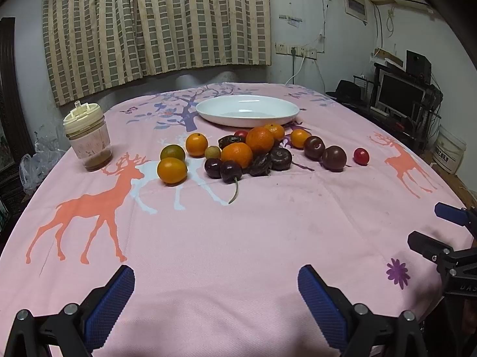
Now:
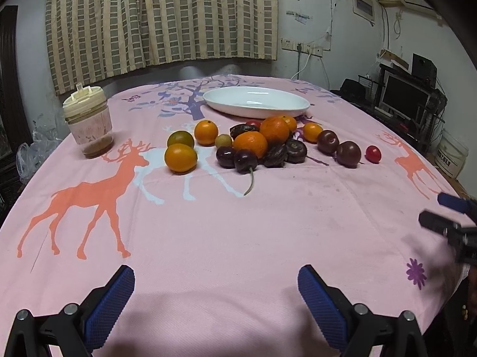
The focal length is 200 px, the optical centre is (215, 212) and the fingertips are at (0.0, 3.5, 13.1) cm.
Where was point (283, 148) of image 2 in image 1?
[267, 157]
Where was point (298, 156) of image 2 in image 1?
[282, 164]
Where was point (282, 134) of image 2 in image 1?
[266, 144]
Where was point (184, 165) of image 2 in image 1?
[175, 177]
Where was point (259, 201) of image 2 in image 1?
[245, 208]
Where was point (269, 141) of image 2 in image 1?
[254, 151]
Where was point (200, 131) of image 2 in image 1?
[190, 144]
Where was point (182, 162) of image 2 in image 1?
[173, 175]
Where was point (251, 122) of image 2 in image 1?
[240, 133]
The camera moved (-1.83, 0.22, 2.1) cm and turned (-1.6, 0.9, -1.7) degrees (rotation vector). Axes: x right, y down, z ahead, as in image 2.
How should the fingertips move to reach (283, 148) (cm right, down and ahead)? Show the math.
In image 1: (267, 157)
Lens distortion: too large to triangulate
Depth ~ 23.5 cm
Right of the camera ~ 8.6 cm
Down from the camera ~ -8.1 cm
From the fingertips = (right, down, depth) - fingertips = (8.6, -8.1, 23.5) - (0.0, 3.5, 13.1) = (8.6, -11.6, 10.4) cm
If I closed now, would that point be between the fingertips? no
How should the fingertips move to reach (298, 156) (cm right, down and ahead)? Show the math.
In image 1: (282, 164)
Lens distortion: too large to triangulate
Depth ~ 25.1 cm
Right of the camera ~ 11.3 cm
Down from the camera ~ -7.6 cm
From the fingertips = (right, down, depth) - fingertips = (11.3, -7.6, 25.1) - (0.0, 3.5, 13.1) = (11.3, -11.1, 12.0) cm
If I closed now, would that point be between the fingertips? no
